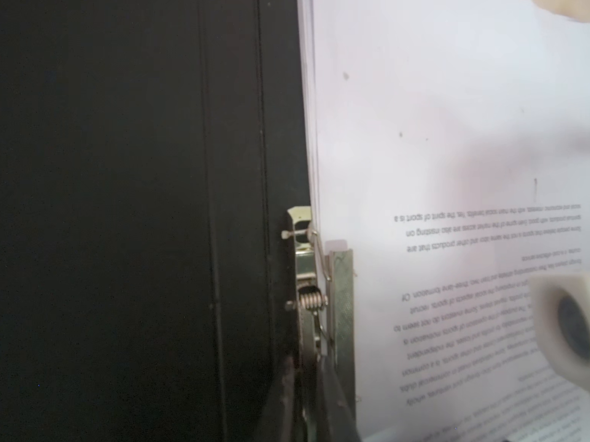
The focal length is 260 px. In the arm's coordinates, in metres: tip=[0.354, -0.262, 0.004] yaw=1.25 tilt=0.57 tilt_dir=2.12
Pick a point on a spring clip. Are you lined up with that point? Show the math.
Spring clip: at (341, 298)
Going straight down, the gripper lands at: (301, 373)
Error right in the picture: about 0.015 m
Error up in the picture: about 0.024 m
Picture right, in the arm's axes = (cos(yaw), sin(yaw)) = (cos(1.25), sin(1.25)) = (0.315, 0.949)
Picture up, in the arm's axes = (-sin(yaw), cos(yaw)) = (-0.949, 0.315)
Move = error right * picture right + error up * picture up = 0.015 * (0.315, 0.949) + 0.024 * (-0.949, 0.315) = (-0.018, 0.022) m
Goal = tip + move = (0.354, -0.262) + (-0.018, 0.022) = (0.336, -0.240) m
Distance to move = sqrt((-0.018)^2 + 0.022^2) = 0.028 m
Lined up (within 0.02 m)? 0.028 >= 0.02, so no
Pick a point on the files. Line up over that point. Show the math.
Files: at (480, 116)
Going straight down, the gripper lands at: (301, 373)
Error right in the picture: about 0.097 m
Error up in the picture: about 0.100 m
Picture right, in the arm's axes = (cos(yaw), sin(yaw)) = (cos(1.25), sin(1.25)) = (0.315, 0.949)
Picture up, in the arm's axes = (-sin(yaw), cos(yaw)) = (-0.949, 0.315)
Move = error right * picture right + error up * picture up = 0.097 * (0.315, 0.949) + 0.100 * (-0.949, 0.315) = (-0.064, 0.124) m
Goal = tip + move = (0.354, -0.262) + (-0.064, 0.124) = (0.290, -0.138) m
Distance to move = sqrt((-0.064)^2 + 0.124^2) = 0.140 m
Already lined up (within 0.02 m)? 0.140 >= 0.02, so no
